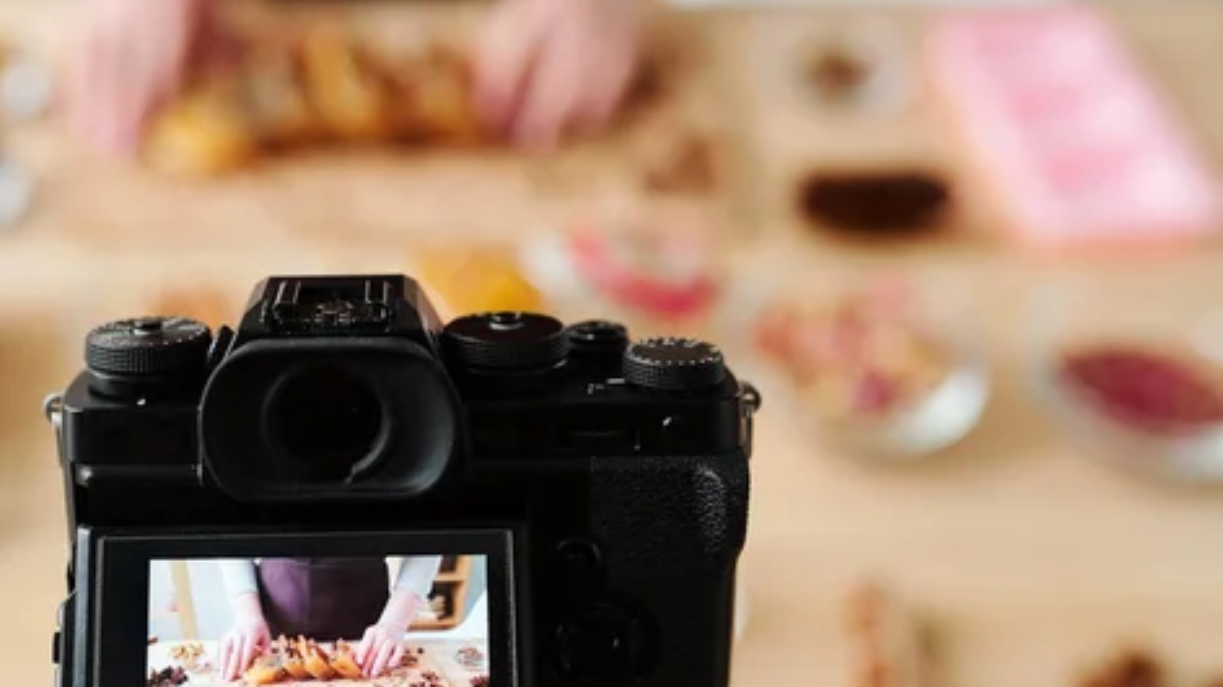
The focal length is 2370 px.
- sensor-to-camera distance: 44.4 centimetres
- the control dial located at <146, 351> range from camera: 44.1 centimetres
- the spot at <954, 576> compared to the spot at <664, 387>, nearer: the spot at <664, 387>
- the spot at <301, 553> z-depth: 44.2 centimetres
